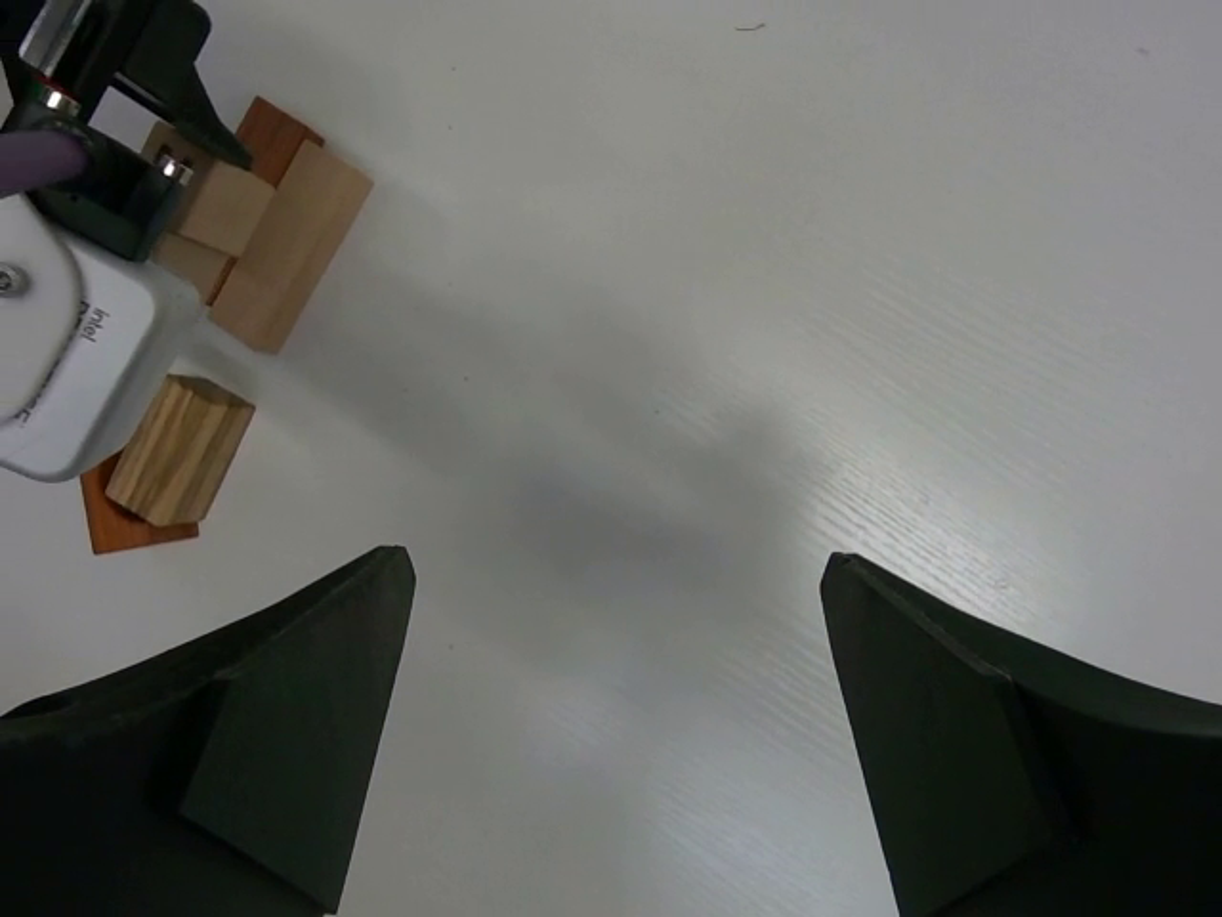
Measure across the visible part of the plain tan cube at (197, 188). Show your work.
Physical size ≈ 2.8 cm
Edges: (173, 232), (214, 161)
Size in pixels = √((214 − 173)² + (232 − 161)²) = 82 px
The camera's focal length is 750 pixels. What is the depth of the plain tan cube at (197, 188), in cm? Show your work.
Distance from the camera = focal length × physical size / size in pixels = 750 × 2.8 / 82 = 25.6 cm
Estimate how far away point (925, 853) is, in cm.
10.1
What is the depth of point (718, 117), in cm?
30.6
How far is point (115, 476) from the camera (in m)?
0.317
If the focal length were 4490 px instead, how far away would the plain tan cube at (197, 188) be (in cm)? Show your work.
Distance from the camera = focal length × physical size / size in pixels = 4490 × 2.8 / 82 = 153.3 cm
